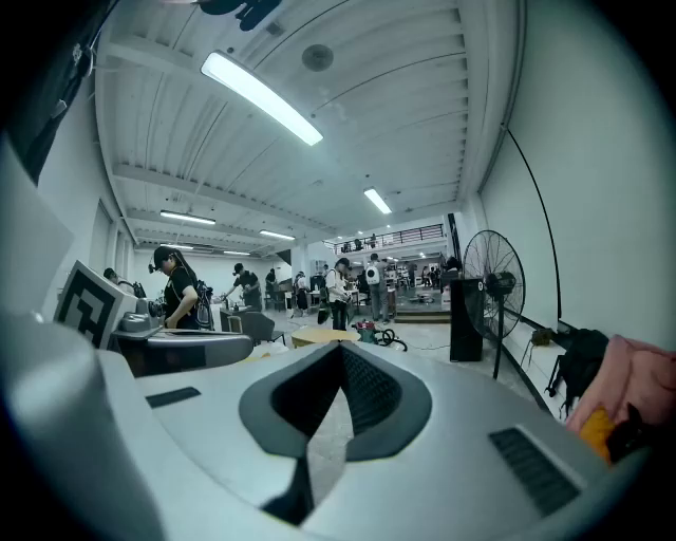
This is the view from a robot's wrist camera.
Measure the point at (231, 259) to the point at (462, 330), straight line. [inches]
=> about 281.5 in
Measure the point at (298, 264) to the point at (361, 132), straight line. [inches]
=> about 183.1 in
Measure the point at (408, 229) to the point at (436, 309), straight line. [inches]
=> about 147.6 in
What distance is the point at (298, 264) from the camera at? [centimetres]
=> about 558.5 cm
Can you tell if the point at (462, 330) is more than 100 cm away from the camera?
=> yep
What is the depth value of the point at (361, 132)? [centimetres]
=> about 164.5 cm
